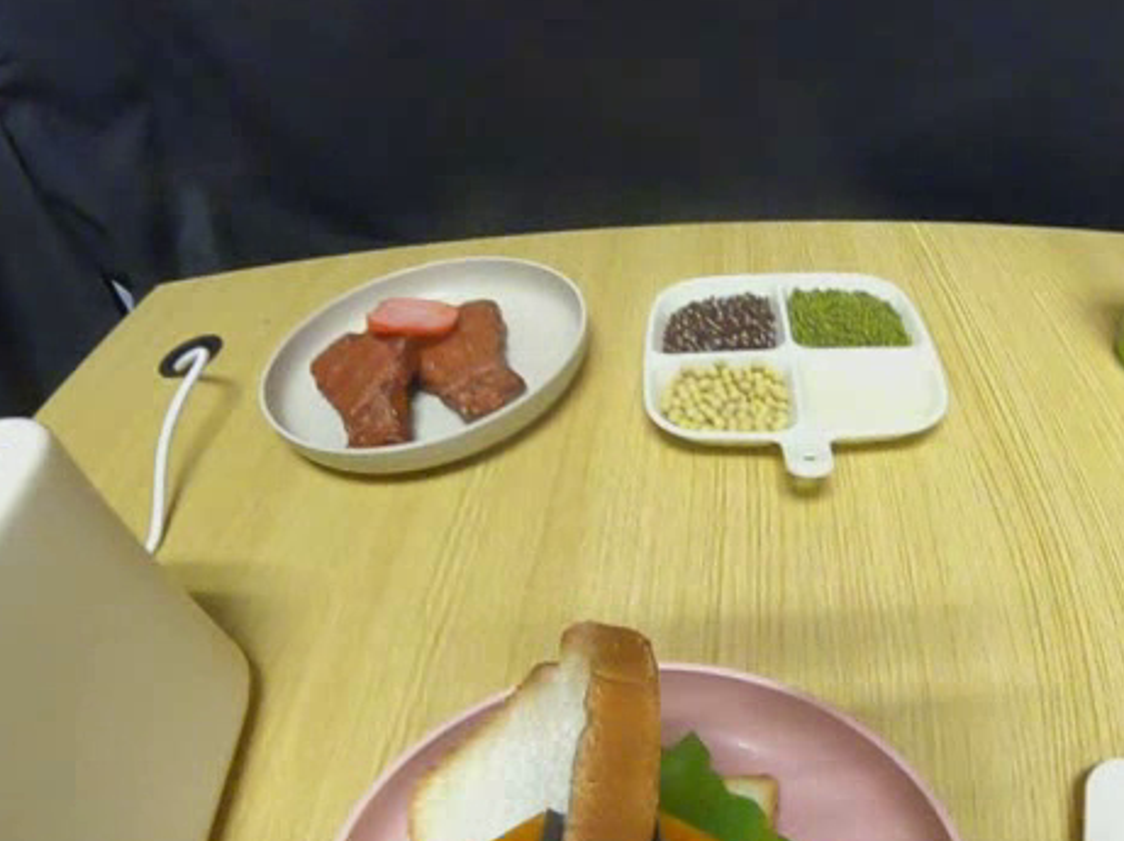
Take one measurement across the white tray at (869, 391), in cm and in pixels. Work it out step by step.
Real size ≈ 16.3 cm
Edge pixels: (644, 375), (944, 375)
Apparent size = 944 - 644 = 300 px
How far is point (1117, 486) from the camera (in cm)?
33.7
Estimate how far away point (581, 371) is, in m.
0.459
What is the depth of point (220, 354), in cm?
53.7
